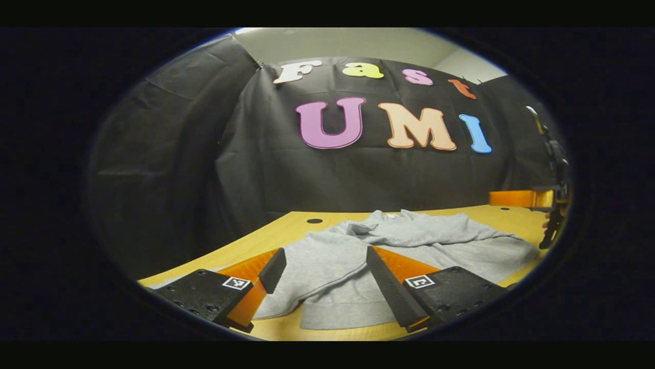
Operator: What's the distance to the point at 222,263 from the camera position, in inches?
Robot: It's 8.3 in away.
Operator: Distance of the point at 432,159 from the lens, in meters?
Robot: About 0.641 m.
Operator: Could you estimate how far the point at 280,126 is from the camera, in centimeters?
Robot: 70.0 cm from the camera.
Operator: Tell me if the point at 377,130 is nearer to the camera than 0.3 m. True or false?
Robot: false
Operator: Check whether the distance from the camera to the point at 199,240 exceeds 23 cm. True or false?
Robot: true
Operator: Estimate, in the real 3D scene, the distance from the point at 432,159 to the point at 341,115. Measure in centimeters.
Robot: About 49.4 cm apart.
